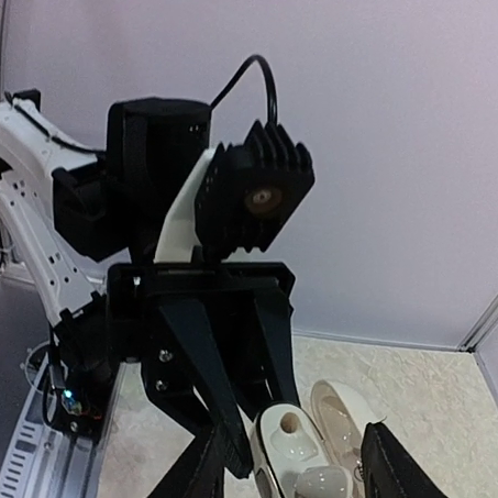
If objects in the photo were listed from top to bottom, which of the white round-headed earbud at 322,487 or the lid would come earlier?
The lid
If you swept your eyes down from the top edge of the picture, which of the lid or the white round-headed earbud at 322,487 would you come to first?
The lid
